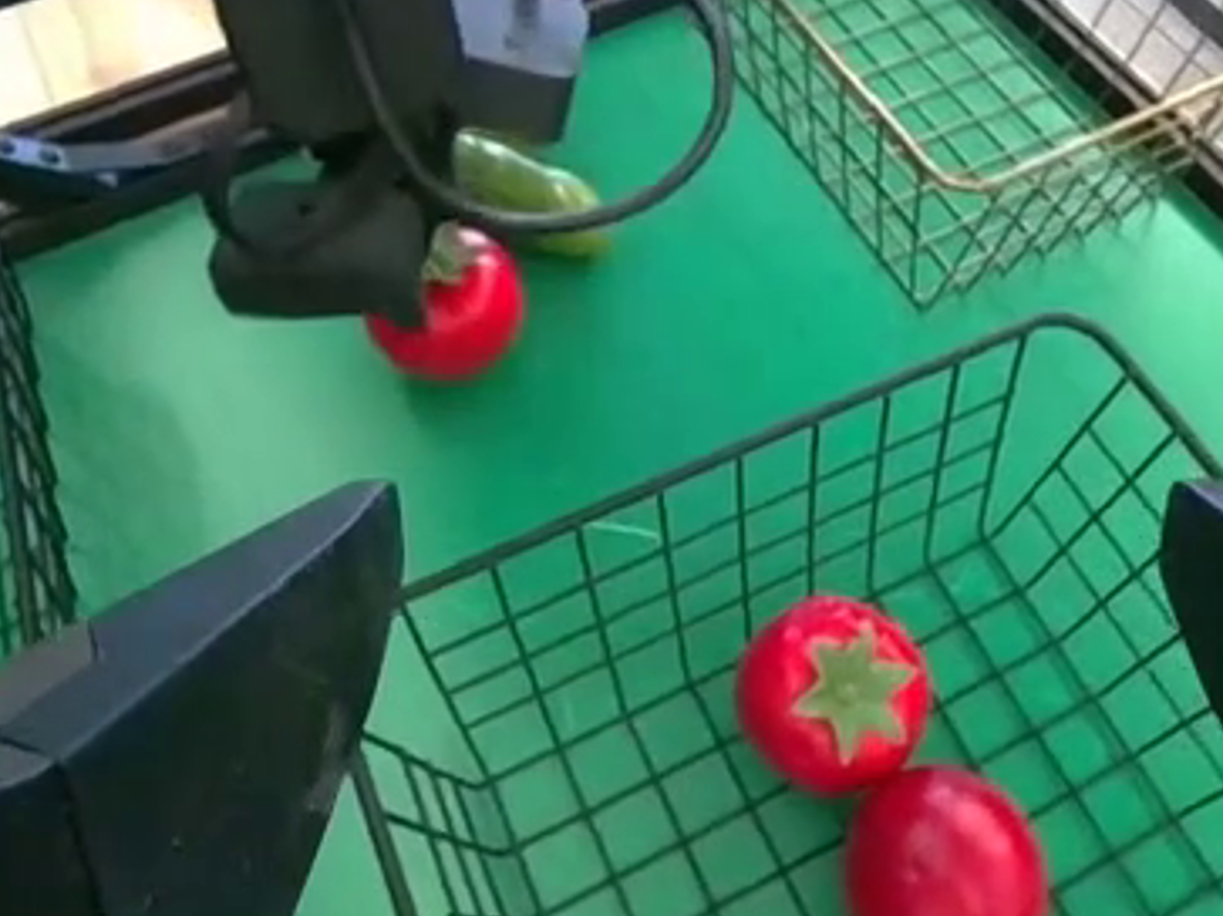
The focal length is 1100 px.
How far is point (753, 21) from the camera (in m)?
0.645
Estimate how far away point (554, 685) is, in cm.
43.4
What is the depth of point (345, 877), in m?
0.399
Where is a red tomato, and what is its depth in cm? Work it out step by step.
Location: (833, 678)
Edges: (773, 623), (899, 768)
Apparent size = sqrt((899 - 773)**2 + (768 - 623)**2) = 192 px
Physical size ~ 6.5 cm
Depth = focal length * physical size / apparent size = 1100 * 6.5 / 192 = 37.2 cm
